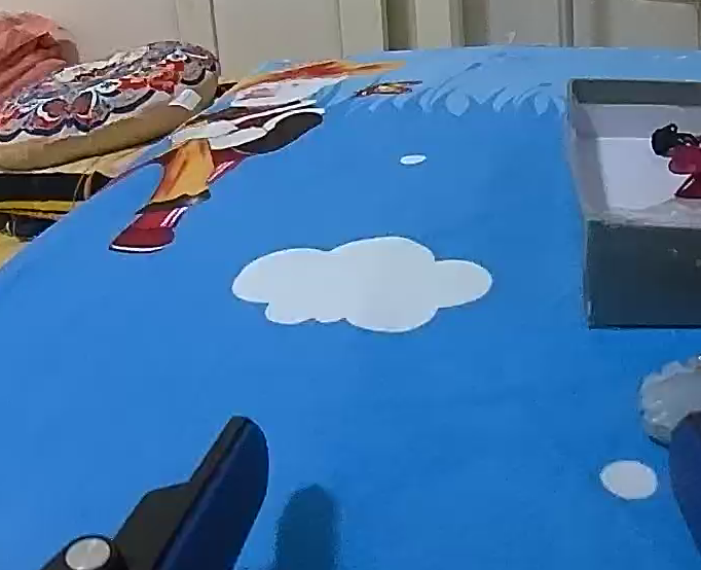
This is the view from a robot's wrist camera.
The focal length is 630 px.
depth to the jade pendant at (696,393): 125 mm.
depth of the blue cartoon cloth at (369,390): 163 mm.
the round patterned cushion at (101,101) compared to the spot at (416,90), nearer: The spot at (416,90).
